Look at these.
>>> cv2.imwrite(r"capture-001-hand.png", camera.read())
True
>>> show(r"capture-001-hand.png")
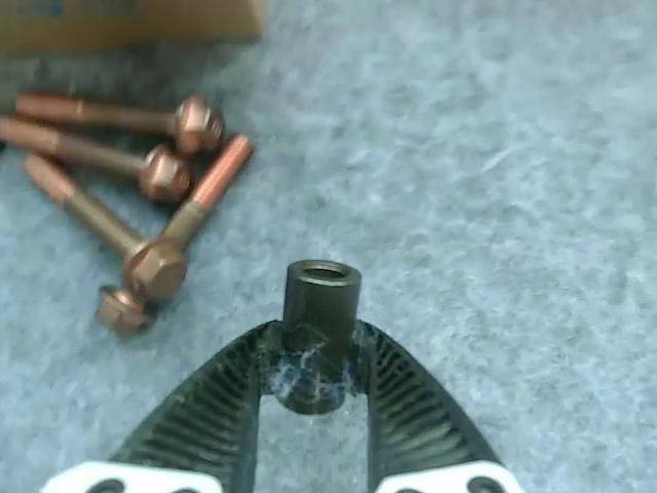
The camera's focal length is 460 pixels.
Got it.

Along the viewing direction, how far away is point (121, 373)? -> Approximately 161 mm.
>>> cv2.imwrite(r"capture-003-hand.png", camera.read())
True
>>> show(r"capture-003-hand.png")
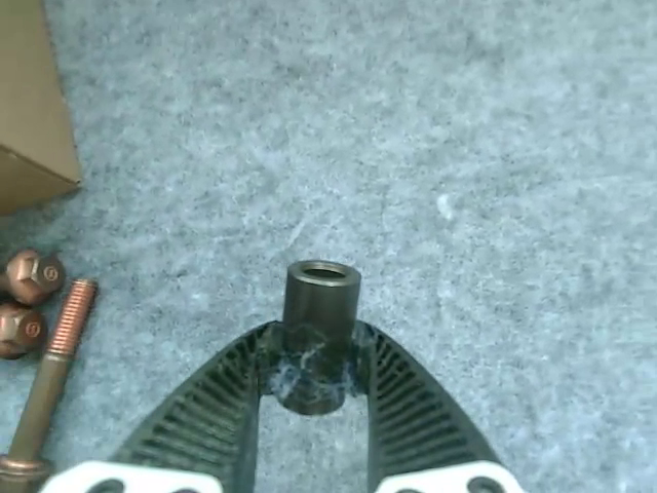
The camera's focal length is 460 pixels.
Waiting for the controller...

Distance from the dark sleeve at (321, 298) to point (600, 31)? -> Approximately 150 mm.
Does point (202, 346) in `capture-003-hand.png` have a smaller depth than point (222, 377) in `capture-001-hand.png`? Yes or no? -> No.
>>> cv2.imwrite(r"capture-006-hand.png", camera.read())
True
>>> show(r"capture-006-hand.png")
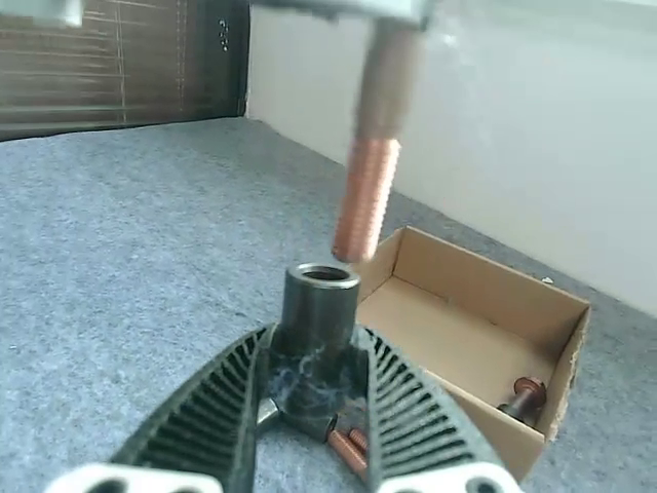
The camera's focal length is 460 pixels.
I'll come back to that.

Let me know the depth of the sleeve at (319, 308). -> Approximately 104 mm.
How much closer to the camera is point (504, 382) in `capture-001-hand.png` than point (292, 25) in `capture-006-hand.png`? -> 498 mm.
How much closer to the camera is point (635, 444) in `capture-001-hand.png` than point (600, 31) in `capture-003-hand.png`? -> 26 mm.
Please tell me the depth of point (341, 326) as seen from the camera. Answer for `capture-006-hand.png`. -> Approximately 106 mm.
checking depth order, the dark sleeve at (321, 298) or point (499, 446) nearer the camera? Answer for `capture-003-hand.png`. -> The dark sleeve at (321, 298).
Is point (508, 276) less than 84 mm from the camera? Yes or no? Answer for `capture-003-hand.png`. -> No.
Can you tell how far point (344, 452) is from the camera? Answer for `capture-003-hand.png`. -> Approximately 156 mm.
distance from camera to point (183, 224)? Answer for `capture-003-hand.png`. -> Approximately 177 mm.
